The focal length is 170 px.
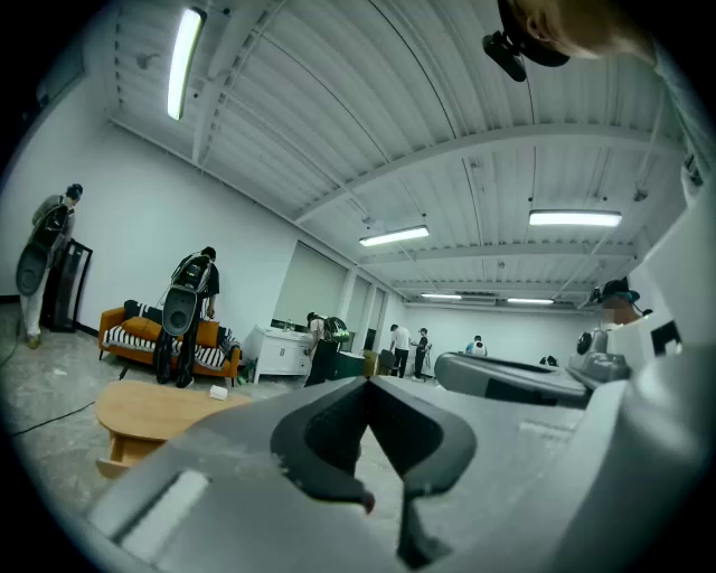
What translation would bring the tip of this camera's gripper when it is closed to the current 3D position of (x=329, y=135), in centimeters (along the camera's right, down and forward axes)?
(-34.2, -159.9, 120.0)

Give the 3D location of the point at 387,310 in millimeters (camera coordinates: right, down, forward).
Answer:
(736, 574, 5029)

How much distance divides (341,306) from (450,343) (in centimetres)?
332.2

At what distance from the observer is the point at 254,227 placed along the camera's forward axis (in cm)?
233.1

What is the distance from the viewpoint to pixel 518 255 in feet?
6.656

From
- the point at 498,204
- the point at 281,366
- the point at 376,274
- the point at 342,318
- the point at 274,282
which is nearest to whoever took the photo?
the point at 498,204

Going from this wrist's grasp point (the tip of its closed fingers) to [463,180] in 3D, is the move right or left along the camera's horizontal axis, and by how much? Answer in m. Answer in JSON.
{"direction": "right", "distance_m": 1.064}

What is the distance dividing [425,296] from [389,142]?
406.8 cm

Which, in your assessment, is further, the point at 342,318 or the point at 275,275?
the point at 342,318

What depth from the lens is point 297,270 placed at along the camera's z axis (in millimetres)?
3068

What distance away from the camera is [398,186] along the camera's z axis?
179.0cm

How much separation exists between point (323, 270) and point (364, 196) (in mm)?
1903

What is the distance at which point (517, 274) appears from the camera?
282.4 cm

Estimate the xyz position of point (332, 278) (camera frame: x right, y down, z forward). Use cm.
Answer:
(-68.4, -30.3, 376.4)

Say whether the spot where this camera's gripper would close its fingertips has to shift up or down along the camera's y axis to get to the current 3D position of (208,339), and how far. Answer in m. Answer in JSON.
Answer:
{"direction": "down", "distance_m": 0.566}

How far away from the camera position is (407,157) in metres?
1.365

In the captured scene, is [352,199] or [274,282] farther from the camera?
[274,282]

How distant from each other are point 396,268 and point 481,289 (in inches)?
84.20

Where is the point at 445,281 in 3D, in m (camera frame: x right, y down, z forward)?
(2.154, -0.264, 4.154)

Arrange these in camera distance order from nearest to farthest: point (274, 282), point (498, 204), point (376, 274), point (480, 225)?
point (498, 204) → point (480, 225) → point (274, 282) → point (376, 274)

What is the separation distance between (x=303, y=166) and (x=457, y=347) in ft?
17.619

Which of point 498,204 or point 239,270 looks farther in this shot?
point 239,270

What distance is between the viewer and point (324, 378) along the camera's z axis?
8.177ft

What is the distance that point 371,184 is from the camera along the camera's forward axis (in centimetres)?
167.1

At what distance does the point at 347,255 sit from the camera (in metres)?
3.655

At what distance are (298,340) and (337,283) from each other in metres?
1.723

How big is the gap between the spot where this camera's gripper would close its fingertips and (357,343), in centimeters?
441.5
